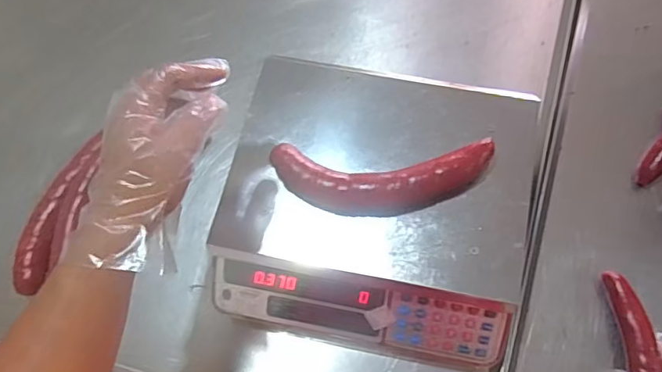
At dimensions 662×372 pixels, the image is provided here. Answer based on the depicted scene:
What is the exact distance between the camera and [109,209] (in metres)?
0.420

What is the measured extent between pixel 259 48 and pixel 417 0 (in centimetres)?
25.6

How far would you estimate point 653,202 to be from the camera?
66.6cm

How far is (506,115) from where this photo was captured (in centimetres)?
59.6

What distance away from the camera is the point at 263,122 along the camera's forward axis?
62.8 centimetres

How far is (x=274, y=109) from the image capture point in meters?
0.628

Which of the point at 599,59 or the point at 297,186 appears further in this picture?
the point at 599,59

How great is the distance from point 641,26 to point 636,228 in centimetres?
32.3

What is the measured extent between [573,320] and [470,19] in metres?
0.460

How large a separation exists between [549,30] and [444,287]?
440mm

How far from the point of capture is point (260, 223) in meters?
0.604

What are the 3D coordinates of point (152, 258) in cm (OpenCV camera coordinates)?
(-22.2, 9.0, 67.6)

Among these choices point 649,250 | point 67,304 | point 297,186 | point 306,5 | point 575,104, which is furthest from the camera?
point 306,5

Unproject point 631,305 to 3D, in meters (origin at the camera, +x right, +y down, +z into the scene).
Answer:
(0.366, 0.146, 0.597)

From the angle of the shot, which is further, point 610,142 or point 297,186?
point 610,142

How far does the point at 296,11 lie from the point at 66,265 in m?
0.542

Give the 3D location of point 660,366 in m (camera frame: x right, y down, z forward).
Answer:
(0.384, 0.212, 0.571)

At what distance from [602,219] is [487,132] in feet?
0.711

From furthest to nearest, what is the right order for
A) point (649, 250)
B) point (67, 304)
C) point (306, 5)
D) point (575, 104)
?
point (306, 5) > point (575, 104) > point (649, 250) > point (67, 304)

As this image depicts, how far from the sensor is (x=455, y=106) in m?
0.606

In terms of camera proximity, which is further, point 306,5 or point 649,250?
point 306,5

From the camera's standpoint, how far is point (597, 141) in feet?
2.270

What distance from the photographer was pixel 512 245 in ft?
1.801
